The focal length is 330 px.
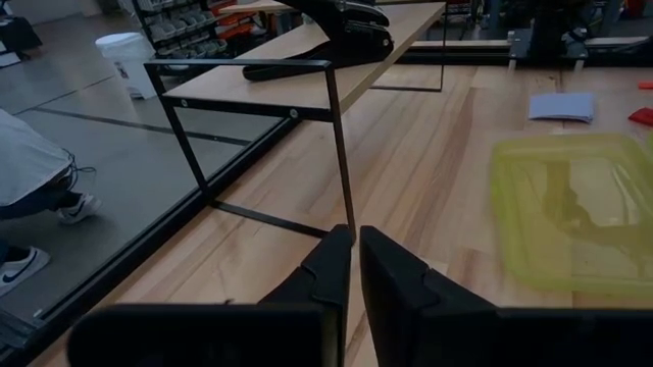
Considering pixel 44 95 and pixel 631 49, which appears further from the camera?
pixel 44 95

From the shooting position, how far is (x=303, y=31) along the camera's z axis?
0.452 m

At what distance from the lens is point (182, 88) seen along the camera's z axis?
0.338 metres

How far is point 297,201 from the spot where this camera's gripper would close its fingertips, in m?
0.307

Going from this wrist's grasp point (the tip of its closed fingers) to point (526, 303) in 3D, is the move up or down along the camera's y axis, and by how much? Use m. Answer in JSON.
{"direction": "down", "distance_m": 0.076}

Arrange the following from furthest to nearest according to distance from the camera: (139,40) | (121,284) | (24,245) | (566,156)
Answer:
(139,40), (24,245), (566,156), (121,284)

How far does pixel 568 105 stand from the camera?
47.9 cm

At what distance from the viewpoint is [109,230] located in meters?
1.522

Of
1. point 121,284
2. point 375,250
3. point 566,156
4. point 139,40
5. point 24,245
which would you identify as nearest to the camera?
point 375,250

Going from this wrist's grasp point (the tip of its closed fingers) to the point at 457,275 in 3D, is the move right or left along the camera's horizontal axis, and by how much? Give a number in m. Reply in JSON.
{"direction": "right", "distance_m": 0.105}

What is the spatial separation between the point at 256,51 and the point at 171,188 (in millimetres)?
1556

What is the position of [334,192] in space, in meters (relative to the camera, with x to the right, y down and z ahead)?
(0.006, 0.007, 0.417)

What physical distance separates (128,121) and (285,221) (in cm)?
275.1

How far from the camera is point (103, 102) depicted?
3.031 m

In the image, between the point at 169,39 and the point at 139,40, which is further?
the point at 169,39

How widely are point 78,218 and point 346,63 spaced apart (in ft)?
5.884

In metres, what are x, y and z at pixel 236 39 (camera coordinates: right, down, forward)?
(-0.941, -1.491, 3.329)

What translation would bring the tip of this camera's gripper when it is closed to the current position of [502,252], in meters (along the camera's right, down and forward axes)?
(0.152, 0.043, 0.198)

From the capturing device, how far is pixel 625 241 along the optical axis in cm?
29.6

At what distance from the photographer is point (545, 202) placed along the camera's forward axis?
348 mm

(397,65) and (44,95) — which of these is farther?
(44,95)

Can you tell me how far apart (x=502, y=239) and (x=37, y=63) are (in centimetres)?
481.1

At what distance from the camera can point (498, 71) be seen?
64.0cm

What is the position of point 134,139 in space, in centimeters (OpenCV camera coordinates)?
(-139.1, -33.7, 234.1)

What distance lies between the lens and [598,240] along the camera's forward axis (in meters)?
0.301

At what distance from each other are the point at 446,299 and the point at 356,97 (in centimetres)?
24.4

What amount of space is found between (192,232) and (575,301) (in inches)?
15.15
